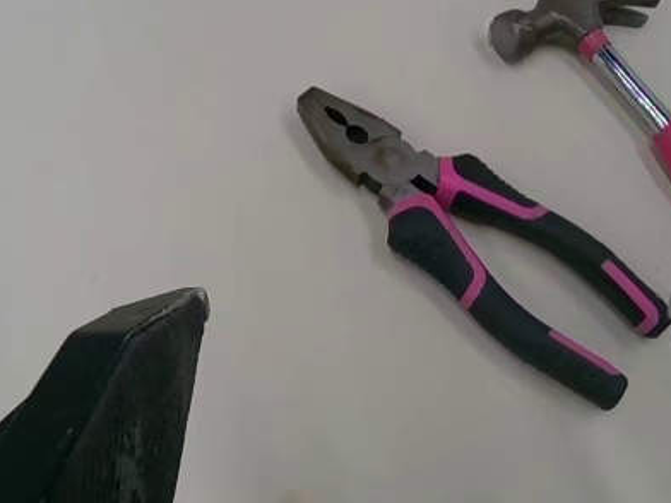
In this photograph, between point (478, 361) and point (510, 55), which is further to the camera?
point (510, 55)

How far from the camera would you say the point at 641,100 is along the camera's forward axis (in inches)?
10.59

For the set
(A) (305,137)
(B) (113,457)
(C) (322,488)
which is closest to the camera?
(B) (113,457)

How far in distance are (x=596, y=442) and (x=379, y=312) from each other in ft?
0.279

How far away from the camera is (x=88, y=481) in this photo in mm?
64

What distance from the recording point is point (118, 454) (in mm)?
70

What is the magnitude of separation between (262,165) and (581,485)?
0.159 meters

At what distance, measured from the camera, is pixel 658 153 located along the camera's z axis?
263 millimetres

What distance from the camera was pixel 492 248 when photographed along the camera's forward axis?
9.65 inches

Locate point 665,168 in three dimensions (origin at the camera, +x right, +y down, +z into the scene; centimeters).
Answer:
(13.3, -3.3, 26.0)

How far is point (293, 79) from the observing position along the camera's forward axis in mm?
275

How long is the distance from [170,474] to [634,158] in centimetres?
23.9

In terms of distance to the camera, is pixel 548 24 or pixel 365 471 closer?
pixel 365 471

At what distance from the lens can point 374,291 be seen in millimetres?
238

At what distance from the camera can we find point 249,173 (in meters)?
0.256

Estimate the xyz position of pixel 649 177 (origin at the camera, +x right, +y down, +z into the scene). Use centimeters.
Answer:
(12.7, -3.0, 26.2)

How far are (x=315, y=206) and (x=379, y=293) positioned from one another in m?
0.041

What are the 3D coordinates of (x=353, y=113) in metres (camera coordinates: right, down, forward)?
(0.007, -0.052, 0.252)

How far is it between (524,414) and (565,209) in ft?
0.270

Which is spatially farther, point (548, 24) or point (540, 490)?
point (548, 24)

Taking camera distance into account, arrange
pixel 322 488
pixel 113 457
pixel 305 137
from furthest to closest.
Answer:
pixel 305 137
pixel 322 488
pixel 113 457

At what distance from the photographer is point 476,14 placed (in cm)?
29.4

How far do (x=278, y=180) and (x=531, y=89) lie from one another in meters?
0.114
